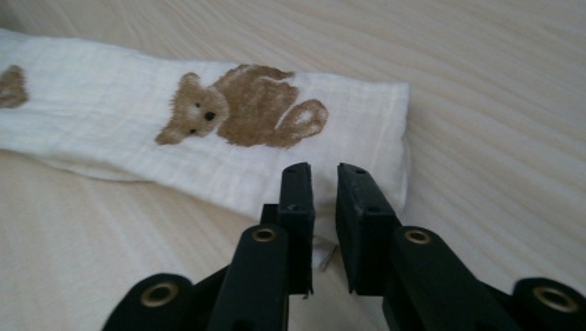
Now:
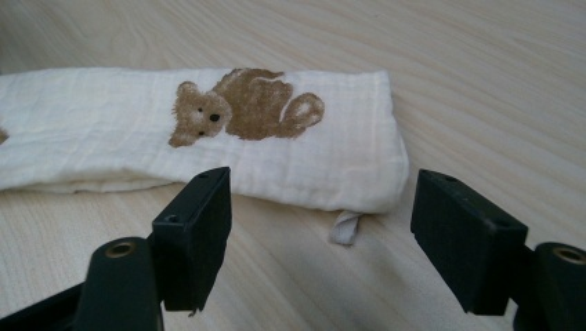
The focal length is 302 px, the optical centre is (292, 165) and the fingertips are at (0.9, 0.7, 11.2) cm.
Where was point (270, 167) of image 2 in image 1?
[250, 178]
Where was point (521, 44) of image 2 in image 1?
[552, 33]
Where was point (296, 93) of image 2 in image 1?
[301, 98]
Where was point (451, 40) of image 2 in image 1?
[469, 30]
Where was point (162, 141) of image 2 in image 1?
[149, 135]
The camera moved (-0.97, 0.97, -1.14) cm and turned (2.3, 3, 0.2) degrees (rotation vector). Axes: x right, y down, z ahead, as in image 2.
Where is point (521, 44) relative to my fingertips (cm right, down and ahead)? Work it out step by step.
Same point in image 1: (552, 33)
Lens distortion: small
Corrected for the turn = (552, 33) rotated by (-2.3, -3, -0.2) degrees = (521, 51)
Disparity in y = 51 - 44 = 7 px, too small to triangulate
Depth by eye ≈ 18.5 cm
Right of the camera ≈ 14.2 cm
Down from the camera ≈ -7.5 cm
Offset = (right, down, depth) - fingertips = (14.2, -7.5, 18.5) - (0.9, 0.7, 11.2) = (13.3, -8.2, 7.3) cm
Is that point where the fingertips would close? no
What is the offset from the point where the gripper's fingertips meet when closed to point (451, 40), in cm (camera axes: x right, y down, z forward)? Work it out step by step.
Same point in image 1: (469, 30)
Lens distortion: small
Corrected for the turn = (469, 30) rotated by (-2.3, -3, -0.2) degrees = (445, 47)
Disparity in y = 47 - 40 = 7 px, too small to triangulate
Depth by eye ≈ 19.1 cm
Right of the camera ≈ 10.2 cm
Down from the camera ≈ -8.0 cm
Offset = (right, down, depth) - fingertips = (10.2, -8.0, 19.1) - (0.9, 0.7, 11.2) = (9.3, -8.7, 7.9) cm
Is that point where the fingertips would close? no
